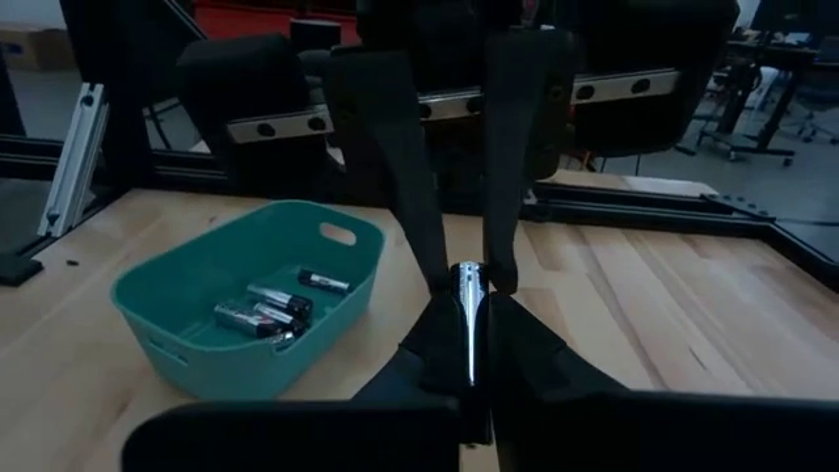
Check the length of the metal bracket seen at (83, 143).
Taking its longest dimension, the metal bracket seen at (83, 143) measures about 14.8 centimeters.
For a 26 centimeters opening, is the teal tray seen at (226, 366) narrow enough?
Yep.
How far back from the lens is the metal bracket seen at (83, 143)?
The metal bracket seen at (83, 143) is at a depth of 38.5 centimeters.
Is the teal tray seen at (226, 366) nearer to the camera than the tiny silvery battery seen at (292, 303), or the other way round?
Out of the tiny silvery battery seen at (292, 303) and the teal tray seen at (226, 366), closest to the camera is the teal tray.
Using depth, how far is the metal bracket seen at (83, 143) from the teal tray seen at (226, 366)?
In the real scene, the metal bracket seen at (83, 143) and the teal tray seen at (226, 366) are separated by 31.7 centimeters, point to point.
